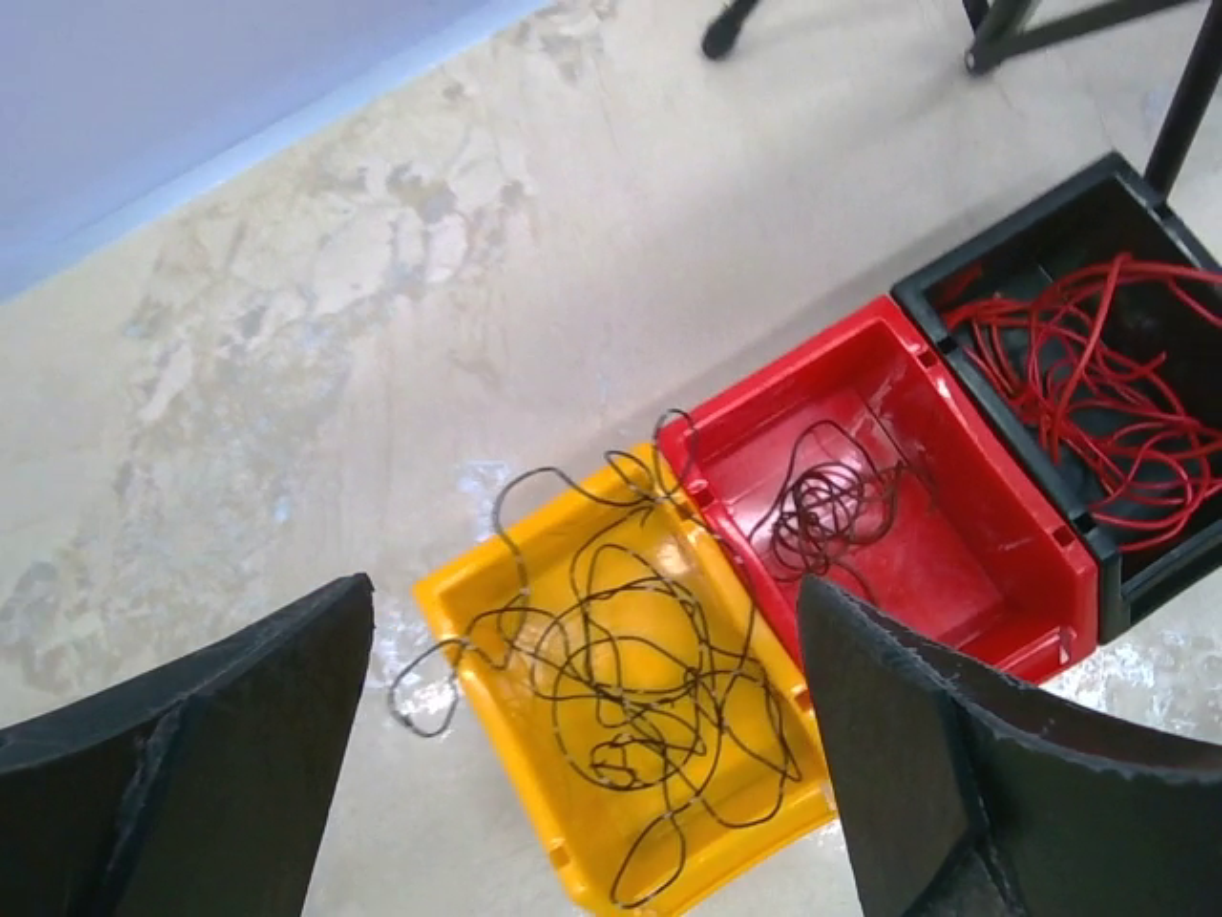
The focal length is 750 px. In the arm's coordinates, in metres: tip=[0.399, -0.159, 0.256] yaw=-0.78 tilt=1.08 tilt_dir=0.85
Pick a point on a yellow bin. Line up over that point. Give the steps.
Yellow bin: at (617, 851)
Spot straight below the gripper: (654, 622)
Gap right in the image ~ -0.015 m
Gap up in the image ~ -0.100 m
Image right, in the arm's axes = (cos(yaw), sin(yaw)) = (cos(-0.78), sin(-0.78)) = (0.711, -0.703)
Image up, in the arm's axes = (-sin(yaw), cos(yaw)) = (0.703, 0.711)
Move = gap right * image right + gap up * image up = -0.015 * (0.711, -0.703) + (-0.100) * (0.703, 0.711) = (-0.081, -0.061) m
Target = tip + move = (0.399, -0.159) + (-0.081, -0.061) = (0.318, -0.220) m
Length of the move = sqrt((-0.081)**2 + (-0.061)**2) = 0.101 m
Already lined up (within 0.02 m)? 0.101 >= 0.02, so no
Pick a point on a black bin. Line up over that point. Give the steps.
Black bin: at (1104, 211)
Spot straight below the gripper: (654, 622)
Gap right in the image ~ 0.210 m
Gap up in the image ~ 0.178 m
Image right, in the arm's axes = (cos(yaw), sin(yaw)) = (cos(-0.78), sin(-0.78)) = (0.711, -0.703)
Image up, in the arm's axes = (-sin(yaw), cos(yaw)) = (0.703, 0.711)
Move = gap right * image right + gap up * image up = 0.210 * (0.711, -0.703) + 0.178 * (0.703, 0.711) = (0.274, -0.021) m
Target = tip + move = (0.399, -0.159) + (0.274, -0.021) = (0.673, -0.180) m
Length of the move = sqrt(0.274**2 + (-0.021)**2) = 0.275 m
Already lined up (within 0.02 m)? 0.275 >= 0.02, so no
